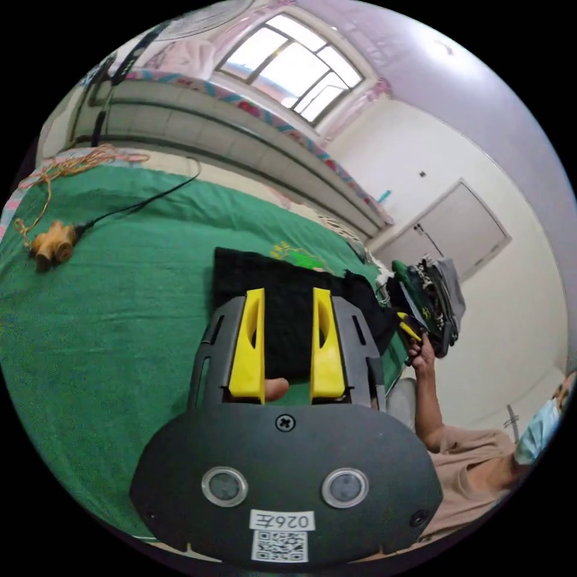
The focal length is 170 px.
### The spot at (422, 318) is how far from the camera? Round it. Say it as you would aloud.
Sixty-six centimetres.

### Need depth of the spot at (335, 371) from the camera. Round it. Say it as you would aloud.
Seven centimetres.

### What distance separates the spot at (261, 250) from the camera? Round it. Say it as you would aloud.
Forty-three centimetres.

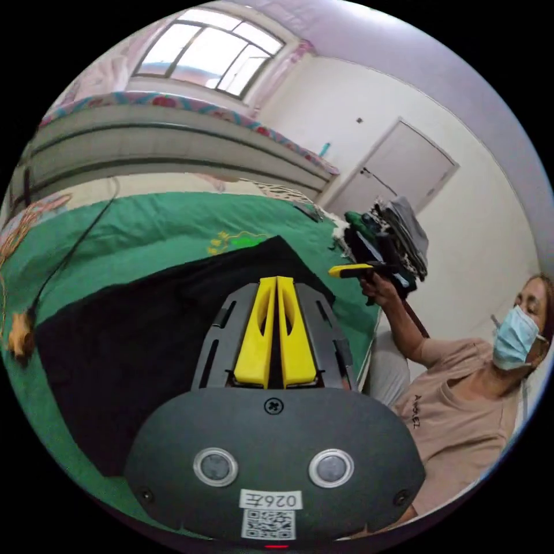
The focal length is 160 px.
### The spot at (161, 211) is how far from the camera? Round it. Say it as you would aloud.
Thirty-five centimetres.

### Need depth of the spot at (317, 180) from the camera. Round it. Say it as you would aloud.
Two hundred four centimetres.

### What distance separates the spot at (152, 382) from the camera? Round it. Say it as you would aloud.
Sixteen centimetres.

